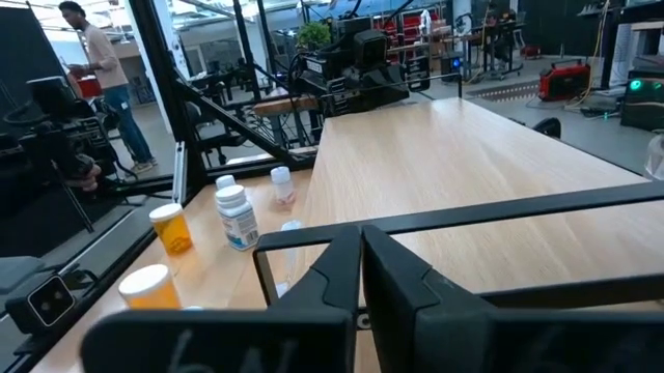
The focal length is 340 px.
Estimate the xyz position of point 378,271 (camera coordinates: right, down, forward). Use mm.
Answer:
(12, 22, 88)

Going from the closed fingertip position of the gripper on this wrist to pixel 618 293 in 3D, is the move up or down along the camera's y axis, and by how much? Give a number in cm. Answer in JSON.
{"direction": "down", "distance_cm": 1.9}

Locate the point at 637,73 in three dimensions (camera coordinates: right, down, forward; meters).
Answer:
(2.502, -0.928, 2.738)

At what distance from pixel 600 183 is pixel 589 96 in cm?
407.6

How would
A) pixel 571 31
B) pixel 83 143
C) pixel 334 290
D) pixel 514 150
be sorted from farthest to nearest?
1. pixel 571 31
2. pixel 83 143
3. pixel 514 150
4. pixel 334 290

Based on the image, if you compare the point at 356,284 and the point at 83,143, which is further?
the point at 83,143

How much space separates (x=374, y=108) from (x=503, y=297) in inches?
17.69

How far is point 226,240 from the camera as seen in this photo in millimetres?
512

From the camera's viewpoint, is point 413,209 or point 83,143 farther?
point 83,143

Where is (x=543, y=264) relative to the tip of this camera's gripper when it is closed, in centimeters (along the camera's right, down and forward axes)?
(7.1, 1.1, 1.9)

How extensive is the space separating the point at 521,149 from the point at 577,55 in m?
4.549

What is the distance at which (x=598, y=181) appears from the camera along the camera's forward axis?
0.647ft

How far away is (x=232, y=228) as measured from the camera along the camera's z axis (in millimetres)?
465

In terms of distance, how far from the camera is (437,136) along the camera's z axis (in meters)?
0.328

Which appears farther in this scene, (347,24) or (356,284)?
(347,24)

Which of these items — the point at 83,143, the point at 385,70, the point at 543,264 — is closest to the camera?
the point at 543,264

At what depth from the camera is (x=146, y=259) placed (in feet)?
1.641

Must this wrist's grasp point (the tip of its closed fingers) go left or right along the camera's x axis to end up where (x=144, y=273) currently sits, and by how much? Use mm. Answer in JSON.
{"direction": "left", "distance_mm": 196}

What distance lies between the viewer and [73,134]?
679mm

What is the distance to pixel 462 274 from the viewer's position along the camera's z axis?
0.444 ft

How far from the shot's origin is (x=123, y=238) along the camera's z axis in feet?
1.911

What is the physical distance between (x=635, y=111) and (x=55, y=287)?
12.232 feet

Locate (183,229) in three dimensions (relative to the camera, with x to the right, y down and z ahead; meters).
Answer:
(-0.220, 0.064, 0.500)

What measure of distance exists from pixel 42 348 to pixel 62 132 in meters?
0.468

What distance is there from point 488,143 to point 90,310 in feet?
1.573

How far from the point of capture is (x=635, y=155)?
2.228 m

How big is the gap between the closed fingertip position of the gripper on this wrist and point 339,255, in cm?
2.8
